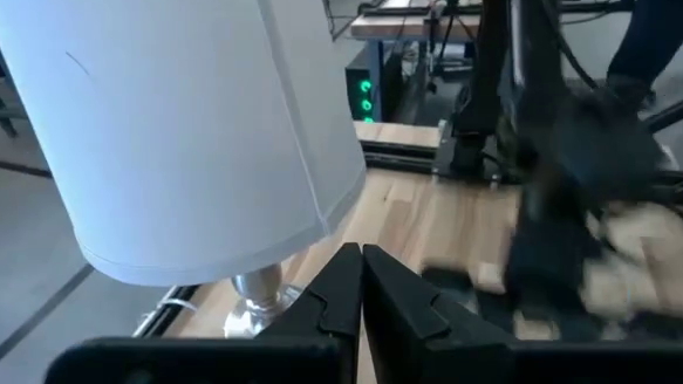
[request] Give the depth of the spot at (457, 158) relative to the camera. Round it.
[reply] 75 cm
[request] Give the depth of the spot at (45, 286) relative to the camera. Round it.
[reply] 199 cm
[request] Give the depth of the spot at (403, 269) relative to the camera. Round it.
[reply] 9 cm
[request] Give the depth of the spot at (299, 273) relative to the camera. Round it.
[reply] 61 cm
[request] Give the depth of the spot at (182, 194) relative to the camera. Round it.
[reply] 23 cm
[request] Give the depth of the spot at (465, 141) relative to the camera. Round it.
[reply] 73 cm
